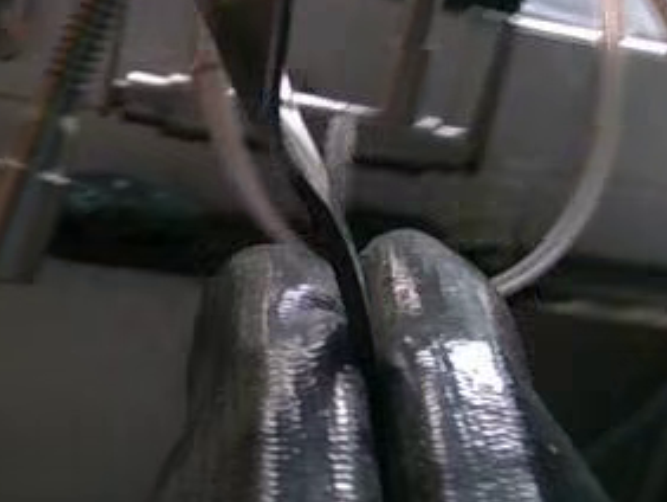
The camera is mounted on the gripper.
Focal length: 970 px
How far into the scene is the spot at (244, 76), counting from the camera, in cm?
It's about 7.6 cm away.
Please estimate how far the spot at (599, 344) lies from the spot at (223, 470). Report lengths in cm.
Around 47.6 cm.
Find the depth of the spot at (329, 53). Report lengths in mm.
487 mm, roughly.
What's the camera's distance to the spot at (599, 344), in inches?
Estimated at 20.2 in.
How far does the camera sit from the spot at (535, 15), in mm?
About 510 mm.
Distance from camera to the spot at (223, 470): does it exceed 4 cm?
Yes.
